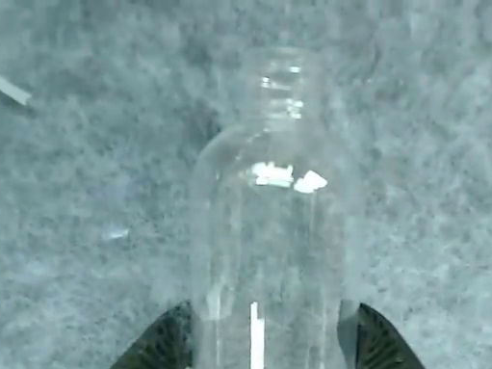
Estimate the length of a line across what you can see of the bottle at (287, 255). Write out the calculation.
True span ≈ 4.9 cm
Endpoints: (192, 255), (360, 255)
Apparent span = 360 - 192 = 168 px
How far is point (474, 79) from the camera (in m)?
0.115
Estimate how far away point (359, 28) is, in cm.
11.3
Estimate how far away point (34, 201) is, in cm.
12.2
